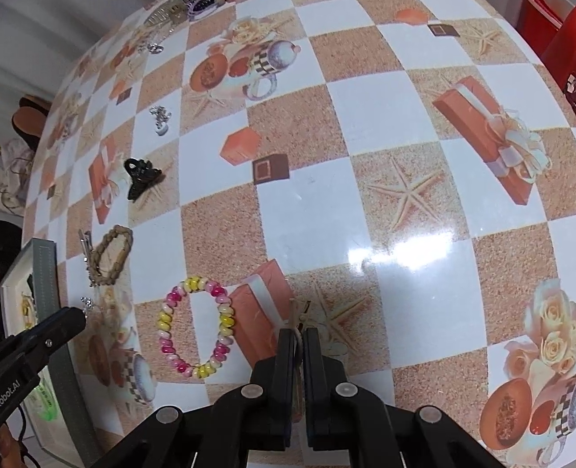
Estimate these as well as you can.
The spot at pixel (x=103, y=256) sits 22.2 centimeters from the camera.
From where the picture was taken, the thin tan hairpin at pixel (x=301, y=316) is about 15.8 centimeters away.
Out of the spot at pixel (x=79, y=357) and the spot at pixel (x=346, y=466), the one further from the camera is the spot at pixel (x=79, y=357).
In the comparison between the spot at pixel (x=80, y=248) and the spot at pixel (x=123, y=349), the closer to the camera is the spot at pixel (x=123, y=349).
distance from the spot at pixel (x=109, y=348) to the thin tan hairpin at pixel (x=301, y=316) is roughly 19.3 centimeters
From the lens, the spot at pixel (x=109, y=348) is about 20.2 centimeters away.
